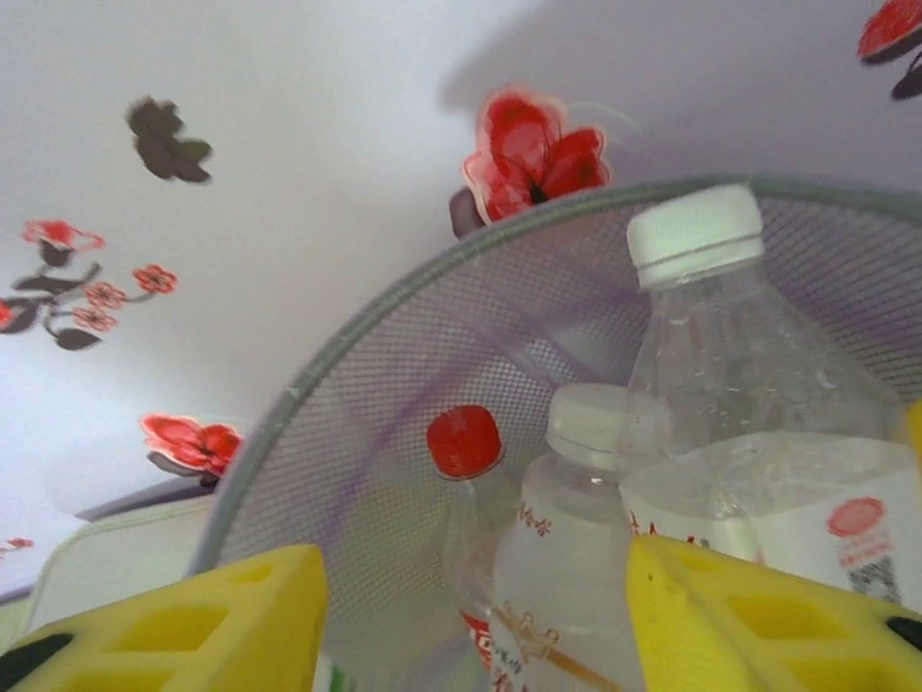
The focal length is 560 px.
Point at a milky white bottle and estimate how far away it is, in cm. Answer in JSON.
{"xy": [562, 633], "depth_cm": 17.1}
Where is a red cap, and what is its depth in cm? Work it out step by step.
Position in the image: (463, 438)
Edge pixels: (453, 408), (475, 475)
Size in pixels = √((475 − 453)² + (475 − 408)²) = 71 px
Actual size ≈ 3.0 cm
Distance = focal length × actual size / size in pixels = 560 × 3.0 / 71 = 23.7 cm
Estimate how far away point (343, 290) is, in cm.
33.1
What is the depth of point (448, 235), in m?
0.310
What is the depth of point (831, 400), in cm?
12.2
